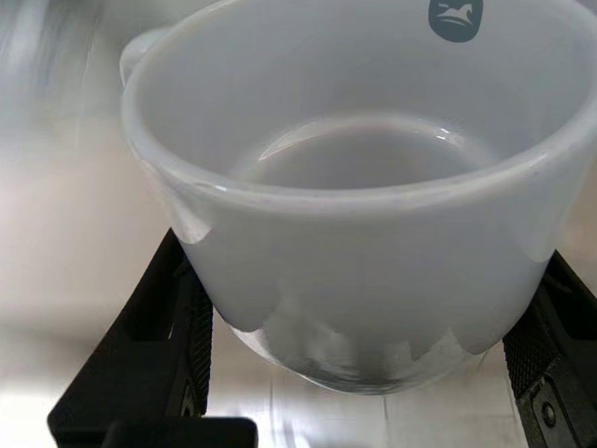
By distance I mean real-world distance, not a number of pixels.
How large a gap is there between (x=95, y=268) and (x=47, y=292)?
72mm

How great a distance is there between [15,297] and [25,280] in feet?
0.080

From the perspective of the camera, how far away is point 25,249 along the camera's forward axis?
604mm

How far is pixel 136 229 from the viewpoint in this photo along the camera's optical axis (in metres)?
0.557

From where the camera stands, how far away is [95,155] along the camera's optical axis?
62.5cm

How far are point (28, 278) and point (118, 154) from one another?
0.200 m

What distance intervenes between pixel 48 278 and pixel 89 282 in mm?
67

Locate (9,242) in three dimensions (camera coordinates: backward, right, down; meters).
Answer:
(-0.618, -0.399, 0.026)

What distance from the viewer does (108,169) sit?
61.5 cm

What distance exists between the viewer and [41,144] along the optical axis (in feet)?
1.961

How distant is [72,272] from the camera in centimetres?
56.0

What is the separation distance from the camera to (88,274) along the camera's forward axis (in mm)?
549

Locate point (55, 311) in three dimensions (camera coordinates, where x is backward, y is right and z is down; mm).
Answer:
(-542, -295, 107)

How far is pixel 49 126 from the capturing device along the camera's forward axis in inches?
22.52

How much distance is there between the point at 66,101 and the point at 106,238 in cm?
17.3

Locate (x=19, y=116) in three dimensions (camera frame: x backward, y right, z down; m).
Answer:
(-0.557, -0.345, -0.133)

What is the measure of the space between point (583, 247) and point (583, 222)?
0.024m

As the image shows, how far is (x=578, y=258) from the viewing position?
383mm
